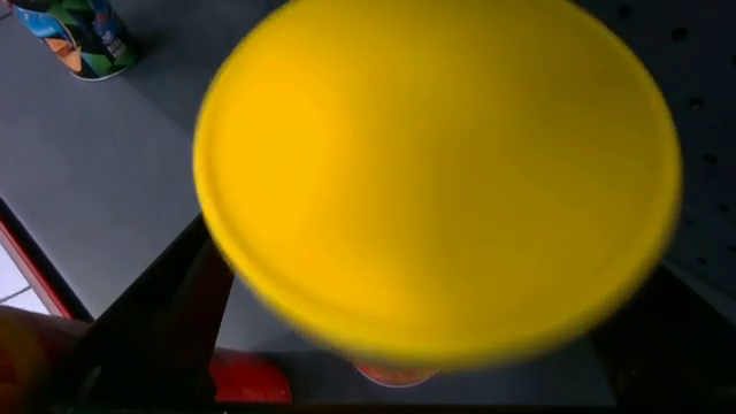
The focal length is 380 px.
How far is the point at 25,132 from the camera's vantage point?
32.8cm

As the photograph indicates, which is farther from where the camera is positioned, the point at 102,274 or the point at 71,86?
the point at 71,86

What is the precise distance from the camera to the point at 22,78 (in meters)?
0.36

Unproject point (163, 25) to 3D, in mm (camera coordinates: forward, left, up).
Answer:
(382, 206, 185)

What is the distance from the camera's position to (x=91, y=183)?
0.981ft

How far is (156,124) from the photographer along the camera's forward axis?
0.32 m

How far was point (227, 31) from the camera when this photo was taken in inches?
14.95

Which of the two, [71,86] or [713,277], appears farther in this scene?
[71,86]

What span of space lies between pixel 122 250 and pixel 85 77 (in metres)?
0.18

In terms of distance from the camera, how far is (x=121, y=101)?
0.34 meters

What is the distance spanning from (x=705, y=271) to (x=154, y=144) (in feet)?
1.38

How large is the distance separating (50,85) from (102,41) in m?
0.09

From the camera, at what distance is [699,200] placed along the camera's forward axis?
0.728ft

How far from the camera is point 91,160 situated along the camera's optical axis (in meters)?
0.31

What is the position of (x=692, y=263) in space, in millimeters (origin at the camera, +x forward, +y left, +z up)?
(255, -221, -38)

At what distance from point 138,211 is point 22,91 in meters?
0.20

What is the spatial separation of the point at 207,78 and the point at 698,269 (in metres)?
0.41

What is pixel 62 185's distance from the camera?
300 millimetres

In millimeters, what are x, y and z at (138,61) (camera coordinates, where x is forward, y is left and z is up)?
(360, 219, 140)

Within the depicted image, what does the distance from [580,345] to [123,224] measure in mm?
326

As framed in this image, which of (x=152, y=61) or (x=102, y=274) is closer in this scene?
(x=102, y=274)
